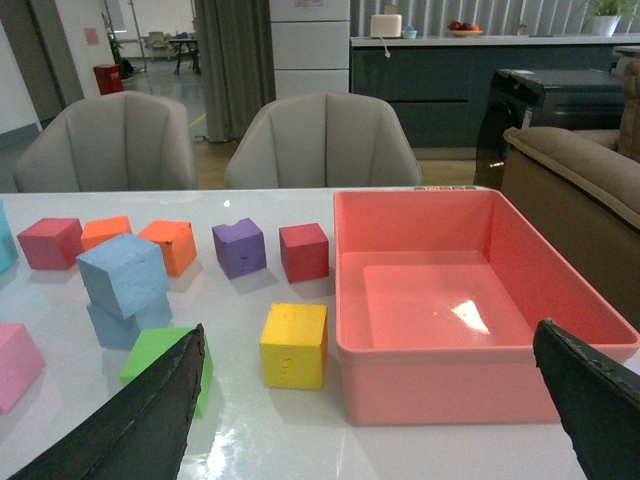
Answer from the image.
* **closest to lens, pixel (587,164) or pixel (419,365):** pixel (419,365)
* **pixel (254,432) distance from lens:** 37cm
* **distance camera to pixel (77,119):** 104cm
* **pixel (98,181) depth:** 108cm
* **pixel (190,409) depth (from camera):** 9cm
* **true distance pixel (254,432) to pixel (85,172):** 98cm
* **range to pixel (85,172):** 107cm
